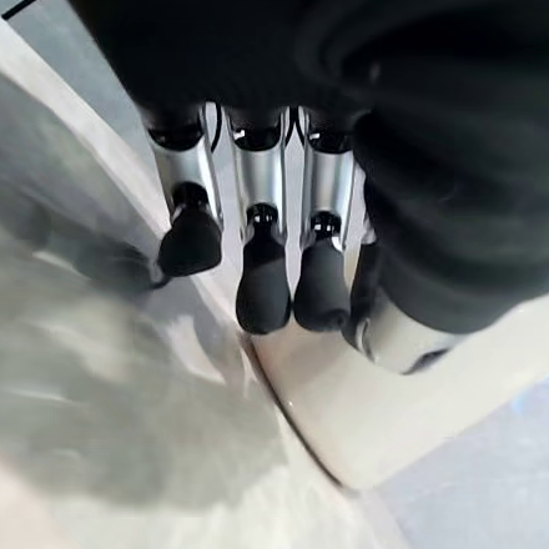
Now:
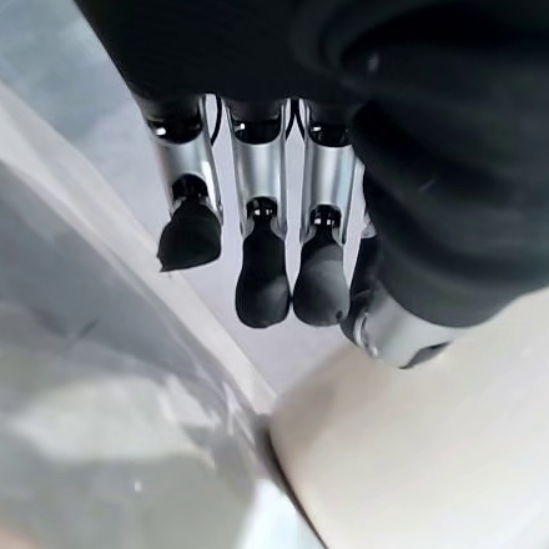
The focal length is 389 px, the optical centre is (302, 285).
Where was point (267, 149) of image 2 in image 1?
moved
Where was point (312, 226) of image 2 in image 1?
on the gripper
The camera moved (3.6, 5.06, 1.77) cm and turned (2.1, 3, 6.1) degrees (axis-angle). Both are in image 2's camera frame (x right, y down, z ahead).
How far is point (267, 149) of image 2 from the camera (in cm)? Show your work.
Same point in image 1: it moved, so can't triangulate
Depth: about 13.9 cm
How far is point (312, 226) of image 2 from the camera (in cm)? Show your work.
Same point in image 1: it moves with the camera, so can't triangulate
Depth: about 14.6 cm
